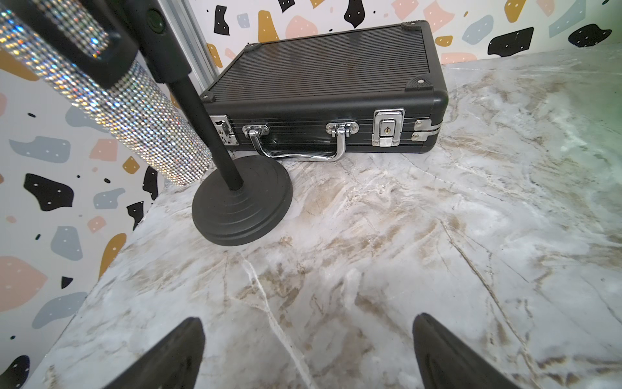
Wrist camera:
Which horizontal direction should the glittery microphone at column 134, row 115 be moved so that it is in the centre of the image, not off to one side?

right

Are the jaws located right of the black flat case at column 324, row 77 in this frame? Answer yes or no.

no

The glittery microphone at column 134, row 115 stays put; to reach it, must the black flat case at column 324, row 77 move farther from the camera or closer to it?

closer

